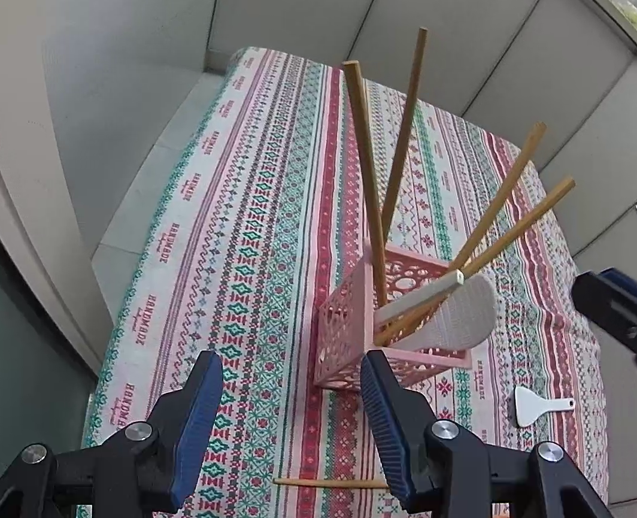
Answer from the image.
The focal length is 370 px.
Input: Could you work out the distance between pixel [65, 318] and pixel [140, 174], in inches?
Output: Approx. 21.7 inches.
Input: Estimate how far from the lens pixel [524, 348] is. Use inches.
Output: Approx. 14.7 inches.
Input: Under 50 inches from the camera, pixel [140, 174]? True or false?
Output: True.
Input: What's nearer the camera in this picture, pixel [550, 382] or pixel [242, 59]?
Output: Pixel [550, 382].
